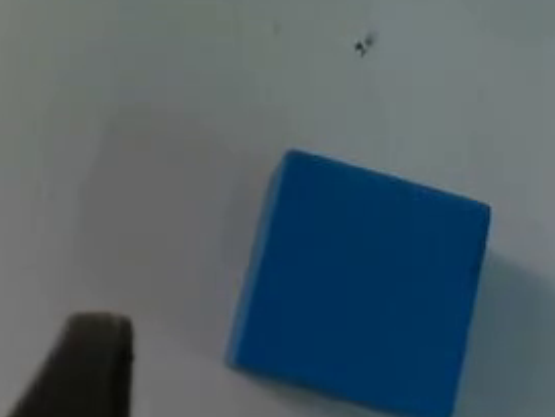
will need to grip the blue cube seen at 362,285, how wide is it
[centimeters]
That'd be about 5.0 cm.
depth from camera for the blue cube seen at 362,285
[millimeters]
Roughly 278 mm.
